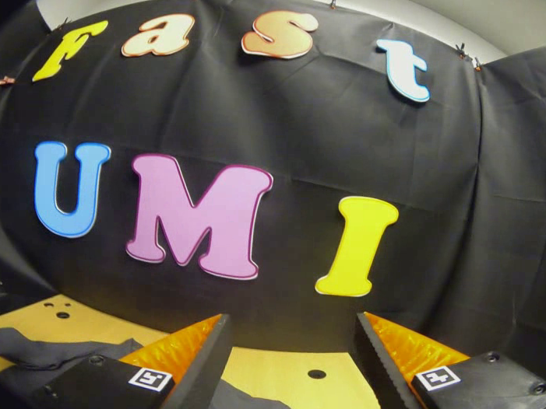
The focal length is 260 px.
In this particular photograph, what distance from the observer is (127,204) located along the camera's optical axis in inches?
22.47

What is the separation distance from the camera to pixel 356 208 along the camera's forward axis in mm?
586

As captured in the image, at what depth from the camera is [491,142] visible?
1.903 ft

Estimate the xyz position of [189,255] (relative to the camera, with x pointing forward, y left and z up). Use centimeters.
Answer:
(59.0, 20.9, -14.2)

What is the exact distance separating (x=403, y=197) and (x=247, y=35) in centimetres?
68.6

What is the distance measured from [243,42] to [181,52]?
0.583 ft

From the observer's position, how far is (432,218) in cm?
60.4

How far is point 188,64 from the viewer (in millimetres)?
566

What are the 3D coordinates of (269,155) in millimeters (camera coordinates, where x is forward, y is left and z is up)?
(581, 8, 132)

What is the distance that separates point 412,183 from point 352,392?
0.650 meters

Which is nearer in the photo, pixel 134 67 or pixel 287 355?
pixel 134 67

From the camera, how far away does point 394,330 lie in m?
0.103

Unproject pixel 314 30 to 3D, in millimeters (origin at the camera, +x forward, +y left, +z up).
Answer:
(579, -112, 600)

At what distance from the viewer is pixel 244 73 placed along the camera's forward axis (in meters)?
0.575

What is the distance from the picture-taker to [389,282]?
2.015 feet

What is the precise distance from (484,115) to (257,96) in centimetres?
79.6

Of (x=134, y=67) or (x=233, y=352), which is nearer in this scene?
(x=134, y=67)

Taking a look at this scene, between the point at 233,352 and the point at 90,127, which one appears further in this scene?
the point at 233,352

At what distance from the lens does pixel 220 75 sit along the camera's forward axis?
0.571 m

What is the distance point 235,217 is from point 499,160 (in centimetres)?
84.0

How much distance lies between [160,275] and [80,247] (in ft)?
0.928
